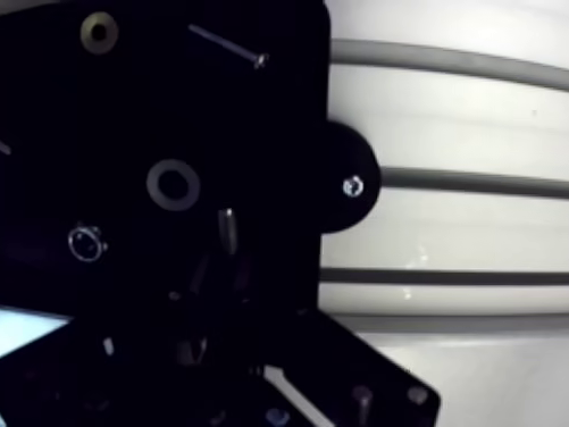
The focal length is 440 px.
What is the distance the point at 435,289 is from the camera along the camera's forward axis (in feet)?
0.654

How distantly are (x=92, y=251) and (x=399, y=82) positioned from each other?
0.495 feet

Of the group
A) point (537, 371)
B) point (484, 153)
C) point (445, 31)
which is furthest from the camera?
point (537, 371)

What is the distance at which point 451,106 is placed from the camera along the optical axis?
0.158 meters

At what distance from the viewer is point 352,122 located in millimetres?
165

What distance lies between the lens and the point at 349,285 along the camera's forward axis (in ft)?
0.661

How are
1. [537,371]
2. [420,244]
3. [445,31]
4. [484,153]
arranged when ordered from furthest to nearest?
[537,371] → [420,244] → [484,153] → [445,31]

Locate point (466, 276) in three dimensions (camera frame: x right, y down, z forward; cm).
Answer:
(8.7, 3.0, 19.5)

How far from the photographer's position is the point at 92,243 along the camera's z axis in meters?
0.185

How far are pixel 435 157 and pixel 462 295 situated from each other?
76 millimetres

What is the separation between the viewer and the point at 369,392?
0.094 meters

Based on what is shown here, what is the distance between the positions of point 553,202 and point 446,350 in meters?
0.092

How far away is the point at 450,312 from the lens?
0.205 metres

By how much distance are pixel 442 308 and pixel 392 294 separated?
0.028 metres

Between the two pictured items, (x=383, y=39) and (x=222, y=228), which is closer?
(x=383, y=39)

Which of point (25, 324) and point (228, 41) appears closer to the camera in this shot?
point (228, 41)

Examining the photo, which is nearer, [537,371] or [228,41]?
[228,41]

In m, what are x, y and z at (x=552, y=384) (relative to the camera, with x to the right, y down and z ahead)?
(0.162, 0.104, 0.213)

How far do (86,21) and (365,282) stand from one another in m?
0.167

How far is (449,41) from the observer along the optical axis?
0.145 m

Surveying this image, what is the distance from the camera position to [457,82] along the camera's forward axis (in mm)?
153

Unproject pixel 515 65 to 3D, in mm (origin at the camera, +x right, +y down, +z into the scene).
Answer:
(91, -60, 149)

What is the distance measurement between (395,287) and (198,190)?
102 mm
